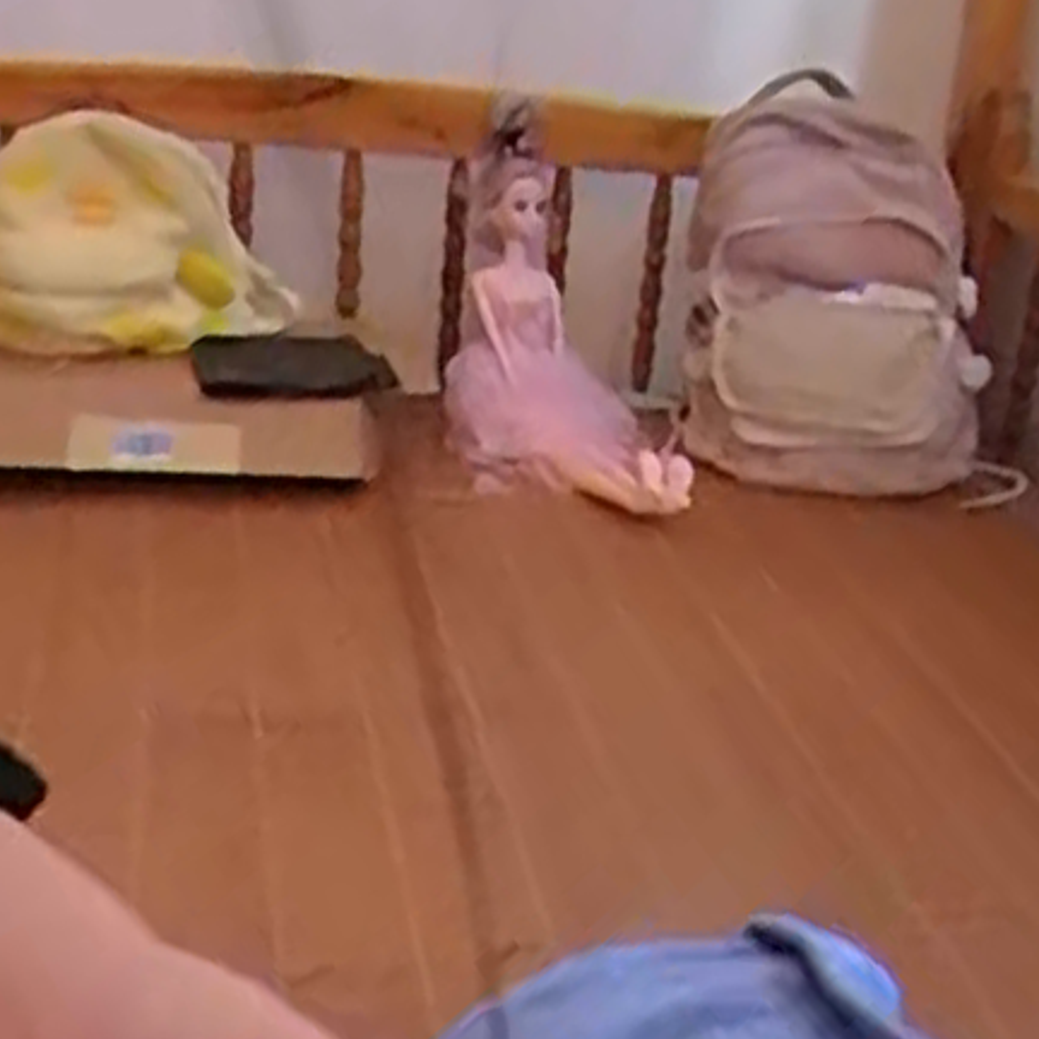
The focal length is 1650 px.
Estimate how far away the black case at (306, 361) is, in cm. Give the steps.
Edge pixels: (192, 367), (393, 368)
Real size ~ 18.0 cm
Apparent size = sqrt((393 - 192)**2 + (368 - 367)**2) = 201 px
Depth = focal length * real size / apparent size = 1650 * 18.0 / 201 = 147.8 cm
